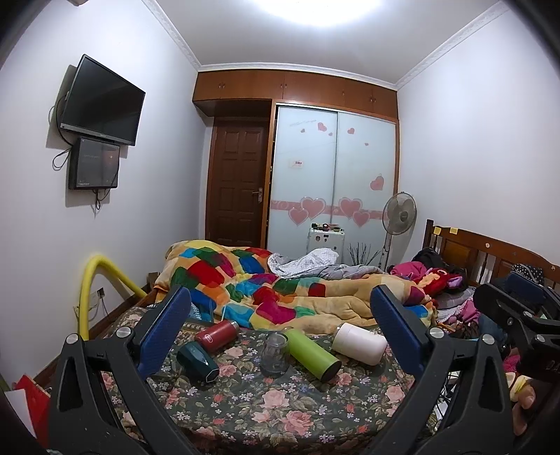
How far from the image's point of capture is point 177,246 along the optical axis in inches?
45.97

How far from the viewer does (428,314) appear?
0.732 m

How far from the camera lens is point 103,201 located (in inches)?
41.23

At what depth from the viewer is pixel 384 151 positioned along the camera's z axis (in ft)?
7.298

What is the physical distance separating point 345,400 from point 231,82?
282.1 centimetres

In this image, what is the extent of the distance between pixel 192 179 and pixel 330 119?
6.090 ft

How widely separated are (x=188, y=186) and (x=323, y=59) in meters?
2.224

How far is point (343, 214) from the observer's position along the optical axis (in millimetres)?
2339

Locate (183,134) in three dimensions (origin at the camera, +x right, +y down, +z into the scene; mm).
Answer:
(-1107, -1038, 2126)

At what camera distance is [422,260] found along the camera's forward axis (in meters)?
1.352

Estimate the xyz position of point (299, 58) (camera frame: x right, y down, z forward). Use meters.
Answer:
(0.210, -1.860, 1.859)

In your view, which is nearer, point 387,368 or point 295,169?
point 387,368

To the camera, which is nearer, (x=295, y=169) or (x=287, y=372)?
(x=287, y=372)

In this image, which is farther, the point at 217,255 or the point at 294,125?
the point at 294,125

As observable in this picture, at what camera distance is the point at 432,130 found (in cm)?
148.9

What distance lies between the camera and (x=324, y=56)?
5.746 feet

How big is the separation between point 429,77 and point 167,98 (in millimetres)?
2585

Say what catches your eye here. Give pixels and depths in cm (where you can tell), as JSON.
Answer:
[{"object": "clear glass jar", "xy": [275, 354]}, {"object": "crumpled patchwork quilt", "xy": [280, 291]}, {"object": "floral bed sheet", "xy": [266, 413]}, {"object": "dark green cup", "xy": [198, 361], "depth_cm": 36.2}, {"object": "lime green flask", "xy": [312, 354], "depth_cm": 41.8}, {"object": "yellow padded rail", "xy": [85, 293]}]
